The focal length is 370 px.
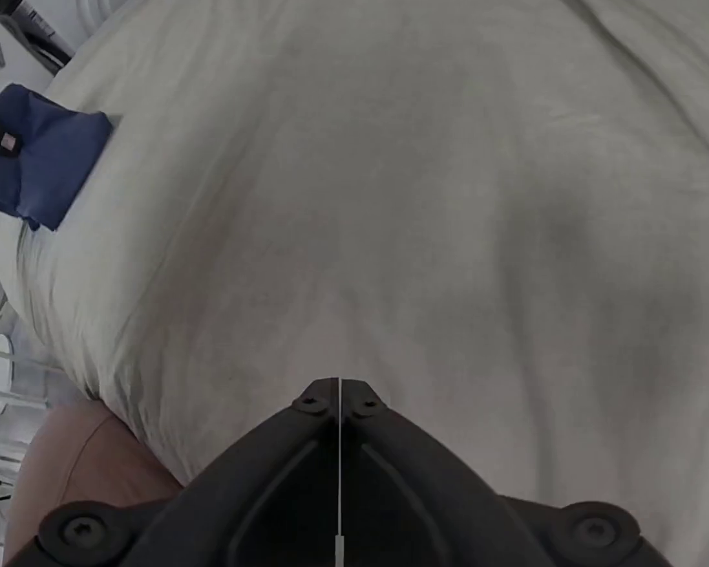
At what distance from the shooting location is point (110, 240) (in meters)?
0.287

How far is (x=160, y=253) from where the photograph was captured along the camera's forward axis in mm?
257

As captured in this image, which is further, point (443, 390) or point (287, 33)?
point (287, 33)

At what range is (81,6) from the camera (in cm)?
66.6

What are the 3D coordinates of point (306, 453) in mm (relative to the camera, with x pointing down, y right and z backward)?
(40, -11, -81)

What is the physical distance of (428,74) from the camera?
0.230 metres

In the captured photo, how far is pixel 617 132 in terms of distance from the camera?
173mm

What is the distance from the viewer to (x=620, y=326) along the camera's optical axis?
0.488ft

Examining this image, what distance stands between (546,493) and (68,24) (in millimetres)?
1352

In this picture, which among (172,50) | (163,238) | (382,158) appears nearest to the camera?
(382,158)

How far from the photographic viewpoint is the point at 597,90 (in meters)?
0.184

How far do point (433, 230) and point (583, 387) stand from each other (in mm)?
112

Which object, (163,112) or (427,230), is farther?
(163,112)

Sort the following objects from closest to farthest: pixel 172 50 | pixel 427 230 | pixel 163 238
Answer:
pixel 427 230
pixel 163 238
pixel 172 50

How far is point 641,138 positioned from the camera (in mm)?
166

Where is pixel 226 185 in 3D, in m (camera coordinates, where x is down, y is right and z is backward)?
(-0.072, -0.096, -0.256)

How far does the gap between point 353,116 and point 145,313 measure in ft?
0.692

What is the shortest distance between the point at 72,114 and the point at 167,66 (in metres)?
0.148

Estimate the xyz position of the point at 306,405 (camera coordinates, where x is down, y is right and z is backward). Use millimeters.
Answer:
(34, -13, -98)

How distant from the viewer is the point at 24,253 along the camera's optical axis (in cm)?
36.2

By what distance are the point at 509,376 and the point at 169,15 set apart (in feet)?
2.280

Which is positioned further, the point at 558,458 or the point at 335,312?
the point at 335,312

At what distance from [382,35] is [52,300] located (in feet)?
1.387
